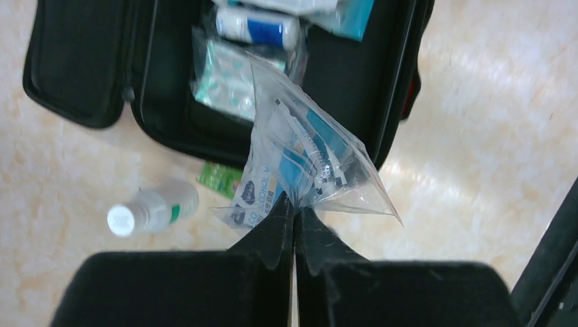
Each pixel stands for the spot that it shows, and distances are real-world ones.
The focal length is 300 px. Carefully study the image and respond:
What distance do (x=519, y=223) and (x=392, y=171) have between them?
5.31 inches

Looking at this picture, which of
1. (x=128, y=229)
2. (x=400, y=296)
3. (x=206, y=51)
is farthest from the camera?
(x=206, y=51)

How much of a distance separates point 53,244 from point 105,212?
0.322ft

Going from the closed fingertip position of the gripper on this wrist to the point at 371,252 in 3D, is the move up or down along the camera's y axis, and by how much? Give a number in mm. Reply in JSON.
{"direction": "down", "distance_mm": 78}

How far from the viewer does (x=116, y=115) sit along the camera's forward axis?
0.871 ft

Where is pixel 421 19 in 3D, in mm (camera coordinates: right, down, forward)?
(94, -106, 215)

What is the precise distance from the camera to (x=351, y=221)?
0.323 metres

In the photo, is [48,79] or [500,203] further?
[48,79]

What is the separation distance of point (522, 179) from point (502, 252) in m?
0.077

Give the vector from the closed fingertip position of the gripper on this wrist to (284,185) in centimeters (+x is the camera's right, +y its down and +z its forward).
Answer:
(-0.5, -0.8, 0.8)

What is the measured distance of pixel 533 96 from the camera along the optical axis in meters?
0.281

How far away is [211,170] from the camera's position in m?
0.327

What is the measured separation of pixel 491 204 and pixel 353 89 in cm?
18.2

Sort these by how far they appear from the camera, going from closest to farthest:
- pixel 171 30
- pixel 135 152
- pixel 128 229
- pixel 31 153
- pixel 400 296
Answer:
pixel 400 296 → pixel 128 229 → pixel 171 30 → pixel 135 152 → pixel 31 153

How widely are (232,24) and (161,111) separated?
111mm

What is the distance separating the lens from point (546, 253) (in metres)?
0.291

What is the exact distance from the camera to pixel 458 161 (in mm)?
298

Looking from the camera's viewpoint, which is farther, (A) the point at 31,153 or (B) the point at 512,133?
(A) the point at 31,153

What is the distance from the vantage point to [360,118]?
0.999ft

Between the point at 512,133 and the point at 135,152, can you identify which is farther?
the point at 135,152

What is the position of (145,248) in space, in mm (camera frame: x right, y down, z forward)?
(-189, 108, 373)

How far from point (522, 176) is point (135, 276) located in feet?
1.163

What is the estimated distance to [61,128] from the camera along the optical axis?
0.381 metres

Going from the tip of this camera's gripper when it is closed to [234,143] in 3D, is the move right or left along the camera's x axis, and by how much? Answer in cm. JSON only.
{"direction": "left", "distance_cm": 6.6}

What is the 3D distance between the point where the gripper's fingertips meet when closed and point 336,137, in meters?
0.039

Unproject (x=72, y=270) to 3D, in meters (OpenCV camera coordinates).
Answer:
(-0.301, 0.146, 0.397)

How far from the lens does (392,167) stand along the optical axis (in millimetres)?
310
